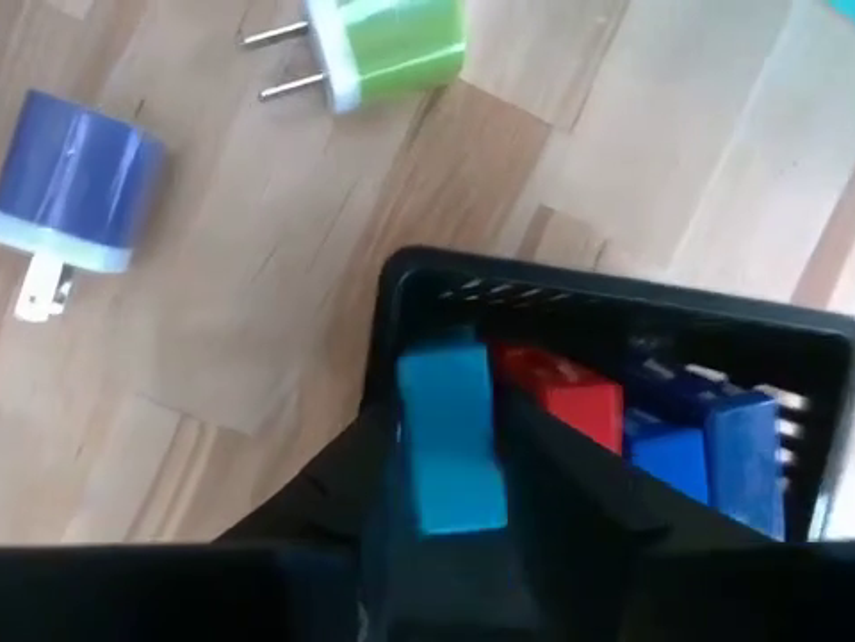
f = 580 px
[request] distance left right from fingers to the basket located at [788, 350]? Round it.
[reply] 8 cm right.
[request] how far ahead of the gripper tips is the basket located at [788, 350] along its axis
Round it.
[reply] Approximately 3 cm.
